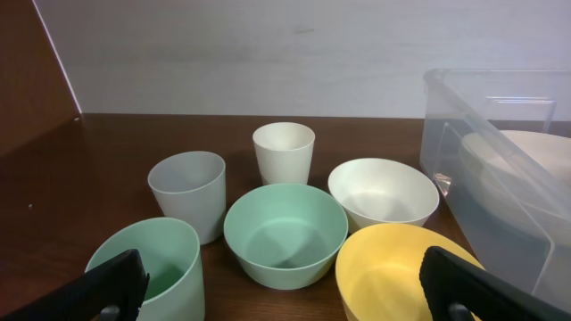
The forward distance from the fingertips along the approach axis to the container at column 500, row 160 is 0.140 metres.
In this image, the container at column 500, row 160 sits on the gripper's right.
